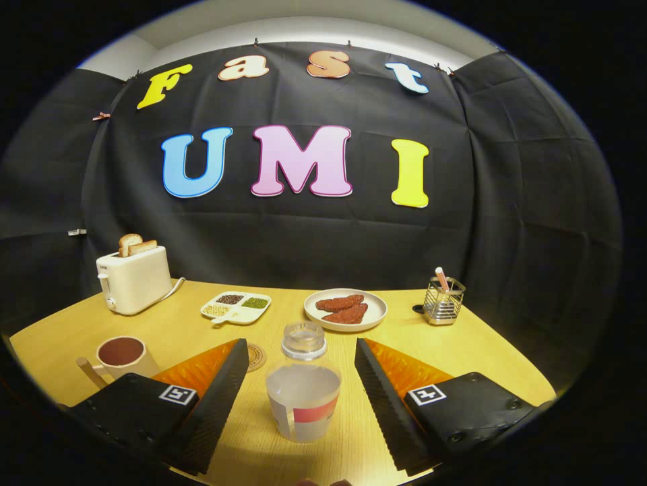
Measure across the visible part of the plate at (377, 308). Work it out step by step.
Real size: about 18.9 cm
Opposite edges: (304, 310), (387, 310)
Size in the image = 387 - 304 = 83 px
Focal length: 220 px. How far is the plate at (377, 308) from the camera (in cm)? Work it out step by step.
Depth = focal length * real size / size in the image = 220 * 18.9 / 83 = 50.1 cm
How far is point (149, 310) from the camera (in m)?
0.452
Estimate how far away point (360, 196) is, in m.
0.729
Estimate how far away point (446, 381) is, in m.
0.067
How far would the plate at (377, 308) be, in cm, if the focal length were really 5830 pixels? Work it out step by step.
Depth = focal length * real size / size in the image = 5830 * 18.9 / 83 = 1327.6 cm
